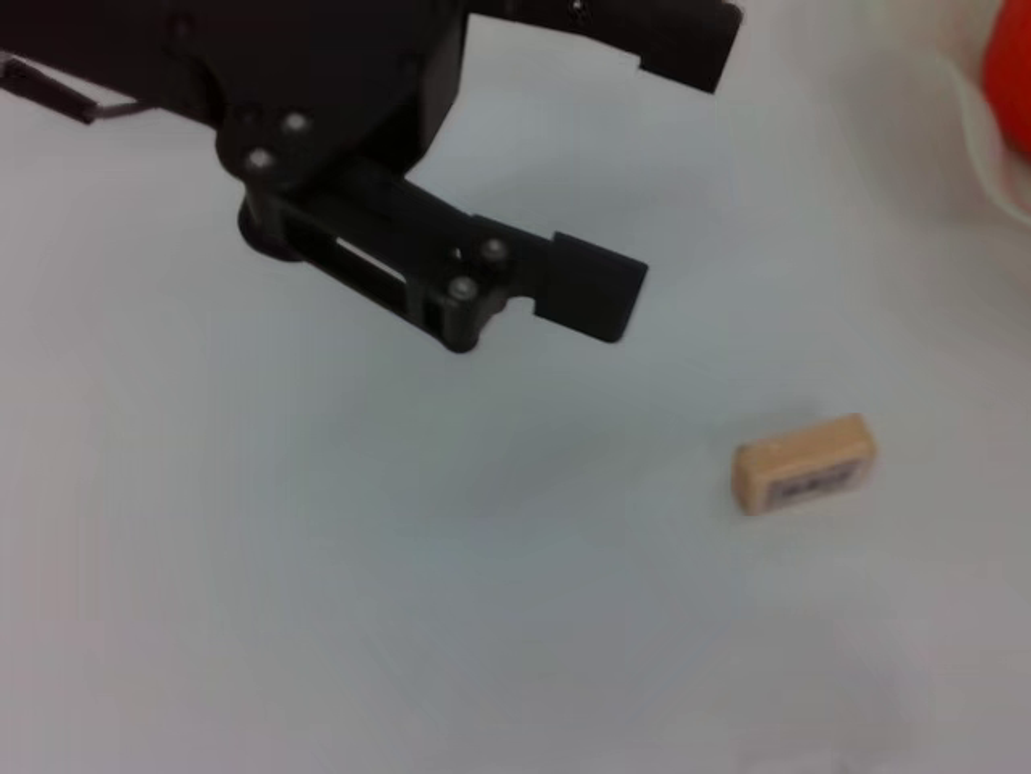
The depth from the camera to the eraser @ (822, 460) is 23 cm.
